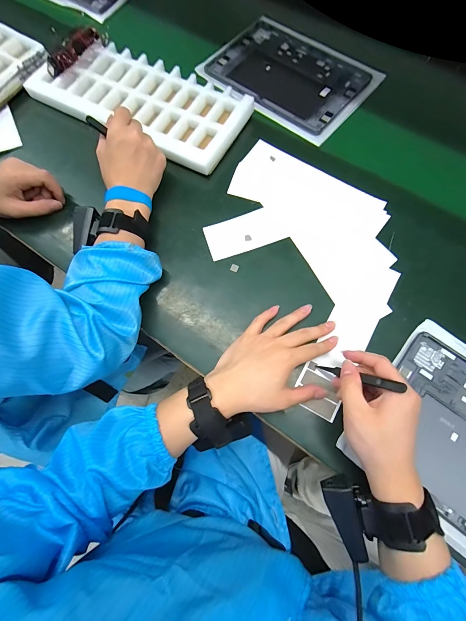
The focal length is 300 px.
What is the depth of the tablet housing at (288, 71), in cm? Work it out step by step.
Edge pixels: (230, 42), (347, 107)
Real size: about 24.3 cm
Size in the image = sqrt((347 - 230)^2 + (107 - 42)^2) = 134 px
Distance = focal length * real size / size in the image = 300 * 24.3 / 134 = 54.4 cm
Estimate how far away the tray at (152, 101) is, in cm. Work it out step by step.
Edge pixels: (38, 69), (228, 150)
Real size: about 35.0 cm
Size in the image = sqrt((228 - 38)^2 + (150 - 69)^2) = 207 px
Distance = focal length * real size / size in the image = 300 * 35.0 / 207 = 50.7 cm
